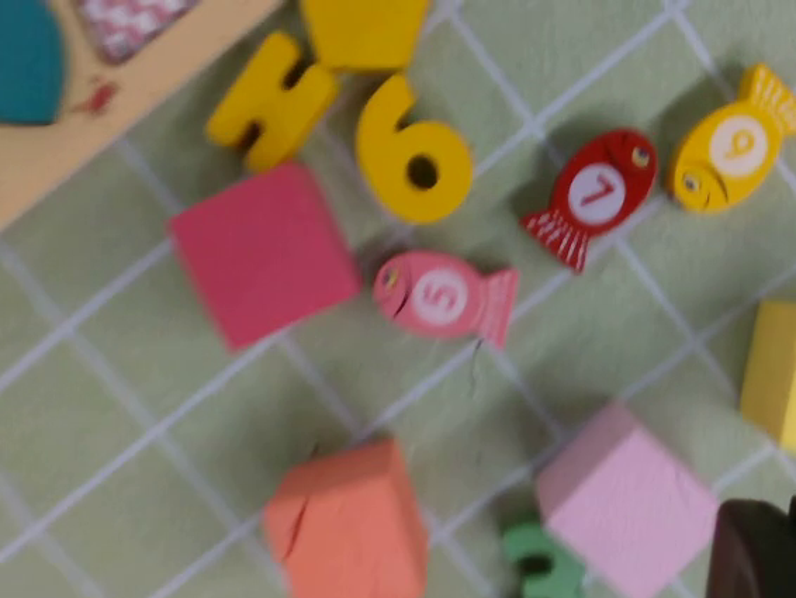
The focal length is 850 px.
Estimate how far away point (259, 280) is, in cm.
22.3
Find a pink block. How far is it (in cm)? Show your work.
Pixel: (616, 498)
Edge pixels: (565, 449), (687, 564)
Size in the image = sqrt((687 - 565)^2 + (564 - 449)^2) = 168 px
Physical size ≈ 4.6 cm
Depth = focal length * physical size / size in the image = 850 * 4.6 / 168 = 23.3 cm
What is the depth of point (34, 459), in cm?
26.6
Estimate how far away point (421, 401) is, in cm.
25.9
